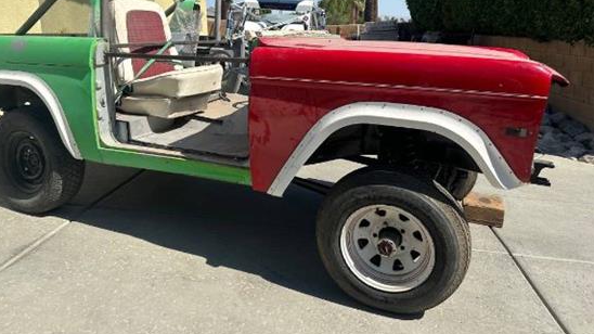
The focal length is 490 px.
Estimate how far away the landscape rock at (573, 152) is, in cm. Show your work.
Endpoints: (563, 153), (585, 154)
Real span ≈ 28.2 cm
Span in the image = √((585 - 563)² + (154 - 153)²) = 22 px
Distance = focal length · real span / span in the image = 490 · 28.2 / 22 = 628.1 cm
